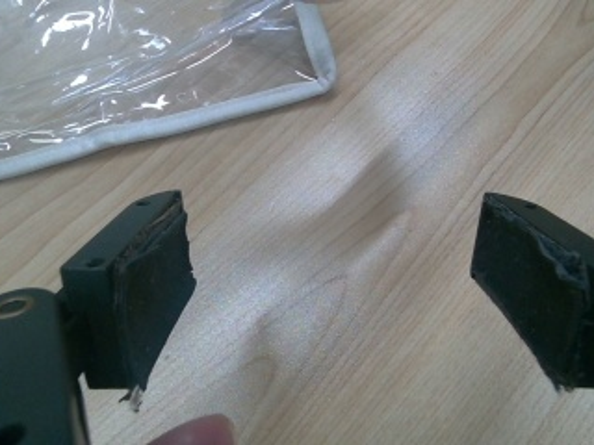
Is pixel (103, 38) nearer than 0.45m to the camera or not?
yes
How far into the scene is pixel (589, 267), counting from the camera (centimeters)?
Looks like 7cm.
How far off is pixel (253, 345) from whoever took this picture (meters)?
Roughly 0.15m from the viewpoint.
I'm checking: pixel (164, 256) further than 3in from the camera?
yes
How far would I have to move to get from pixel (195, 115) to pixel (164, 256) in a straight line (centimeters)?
Just about 11cm.
